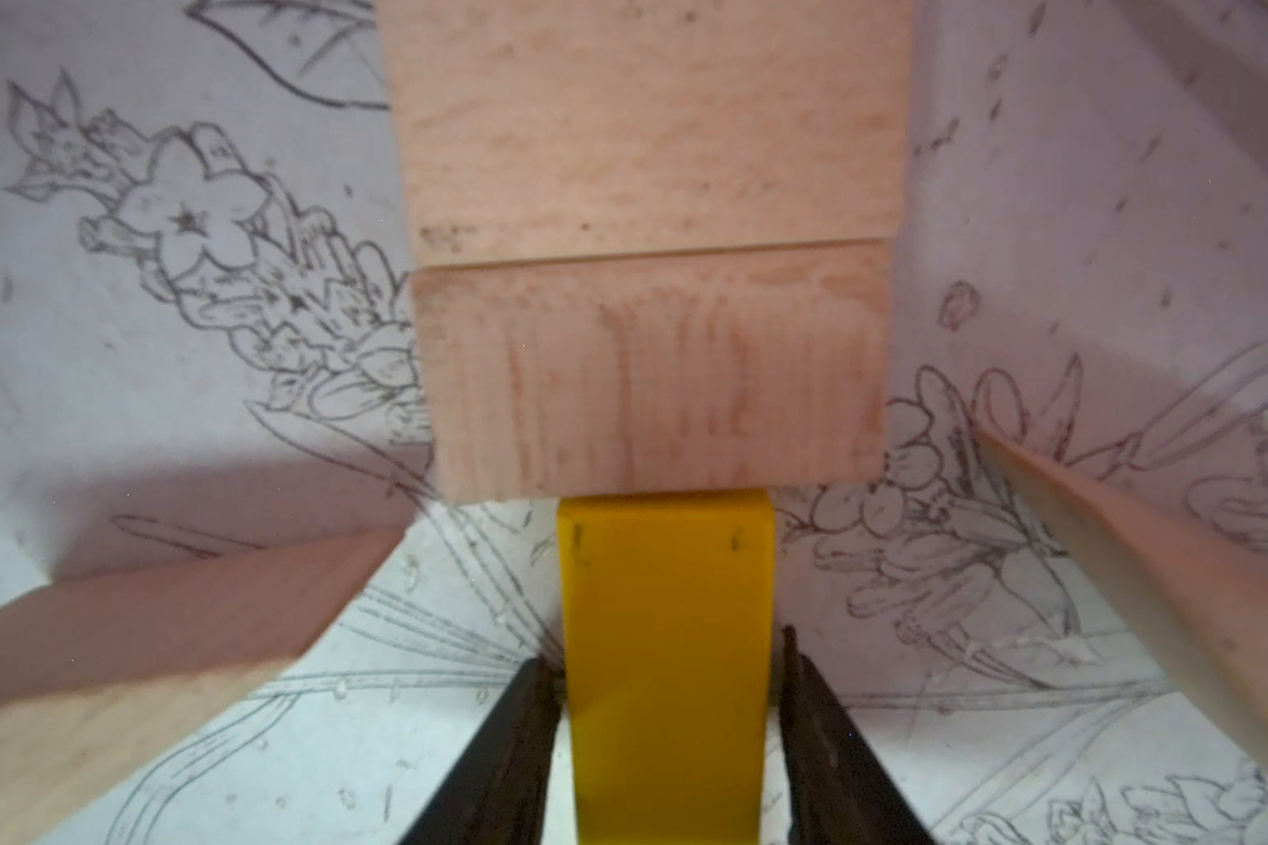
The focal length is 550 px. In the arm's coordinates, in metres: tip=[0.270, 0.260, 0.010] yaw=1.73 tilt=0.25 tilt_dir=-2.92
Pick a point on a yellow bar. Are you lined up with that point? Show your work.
Yellow bar: at (662, 566)
Spot straight below the gripper: (669, 690)
Error right in the image: about 0.000 m
Error up in the image: about 0.029 m
Image right, in the arm's axes = (cos(yaw), sin(yaw)) = (cos(1.73), sin(1.73)) = (-0.159, 0.987)
Image up, in the arm's axes = (-sin(yaw), cos(yaw)) = (-0.987, -0.159)
Move = error right * image right + error up * image up = 0.000 * (-0.159, 0.987) + 0.029 * (-0.987, -0.159) = (-0.029, -0.005) m
New position = tip + move = (0.270, 0.260) + (-0.029, -0.005) = (0.241, 0.255) m
Distance to move = sqrt((-0.029)^2 + (-0.005)^2) = 0.029 m
Lined up (within 0.02 m)? 0.029 >= 0.02, so no
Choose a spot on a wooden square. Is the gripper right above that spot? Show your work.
Wooden square: at (651, 222)
Spot straight below the gripper: (669, 690)
Error right in the image: about -0.001 m
Error up in the image: about 0.073 m
Image right, in the arm's axes = (cos(yaw), sin(yaw)) = (cos(1.73), sin(1.73)) = (-0.159, 0.987)
Image up, in the arm's axes = (-sin(yaw), cos(yaw)) = (-0.987, -0.159)
Move = error right * image right + error up * image up = -0.001 * (-0.159, 0.987) + 0.073 * (-0.987, -0.159) = (-0.072, -0.013) m
New position = tip + move = (0.270, 0.260) + (-0.072, -0.013) = (0.198, 0.247) m
Distance to move = sqrt((-0.072)^2 + (-0.013)^2) = 0.073 m
Lined up (within 0.02 m)? 0.073 >= 0.02, so no
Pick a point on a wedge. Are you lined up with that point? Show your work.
Wedge: at (118, 659)
Spot straight below the gripper: (669, 690)
Error right in the image: about -0.069 m
Error up in the image: about 0.022 m
Image right, in the arm's axes = (cos(yaw), sin(yaw)) = (cos(1.73), sin(1.73)) = (-0.159, 0.987)
Image up, in the arm's axes = (-sin(yaw), cos(yaw)) = (-0.987, -0.159)
Move = error right * image right + error up * image up = -0.069 * (-0.159, 0.987) + 0.022 * (-0.987, -0.159) = (-0.011, -0.072) m
New position = tip + move = (0.270, 0.260) + (-0.011, -0.072) = (0.259, 0.188) m
Distance to move = sqrt((-0.011)^2 + (-0.072)^2) = 0.073 m
Lined up (within 0.02 m)? 0.073 >= 0.02, so no
